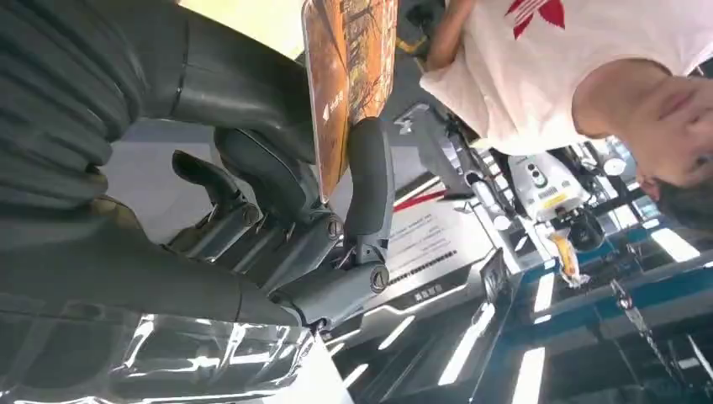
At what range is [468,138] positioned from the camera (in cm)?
210.4

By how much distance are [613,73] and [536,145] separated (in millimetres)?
188

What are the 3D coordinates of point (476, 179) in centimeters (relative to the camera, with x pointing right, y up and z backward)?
(66.2, 14.0, -201.4)

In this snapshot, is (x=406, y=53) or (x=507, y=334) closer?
(x=406, y=53)

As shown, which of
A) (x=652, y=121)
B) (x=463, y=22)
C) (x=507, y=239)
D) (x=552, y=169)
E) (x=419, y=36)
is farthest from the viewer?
(x=507, y=239)

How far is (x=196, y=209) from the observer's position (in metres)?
3.20

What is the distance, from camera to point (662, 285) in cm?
358.9

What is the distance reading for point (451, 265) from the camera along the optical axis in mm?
7374

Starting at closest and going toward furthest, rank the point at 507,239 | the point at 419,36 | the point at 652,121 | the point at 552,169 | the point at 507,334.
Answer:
the point at 652,121, the point at 552,169, the point at 419,36, the point at 507,334, the point at 507,239

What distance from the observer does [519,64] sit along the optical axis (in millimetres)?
680

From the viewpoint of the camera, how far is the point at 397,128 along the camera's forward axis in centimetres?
380.5

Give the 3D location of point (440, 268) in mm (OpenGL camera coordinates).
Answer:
(1700, -1304, -7427)

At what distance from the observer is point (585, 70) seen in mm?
615

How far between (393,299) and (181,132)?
251.85 inches

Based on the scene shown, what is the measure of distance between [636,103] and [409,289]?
7.34 metres

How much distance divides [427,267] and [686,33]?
714.6cm

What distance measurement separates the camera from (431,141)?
11.321ft

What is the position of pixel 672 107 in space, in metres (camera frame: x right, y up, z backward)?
(0.414, 0.128, -0.473)

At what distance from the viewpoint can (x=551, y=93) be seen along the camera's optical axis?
65.3cm

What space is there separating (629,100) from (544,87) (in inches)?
5.83

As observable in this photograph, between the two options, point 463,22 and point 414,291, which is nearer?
point 463,22

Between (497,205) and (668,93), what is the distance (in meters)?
1.56

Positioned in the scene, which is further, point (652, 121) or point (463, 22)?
point (463, 22)
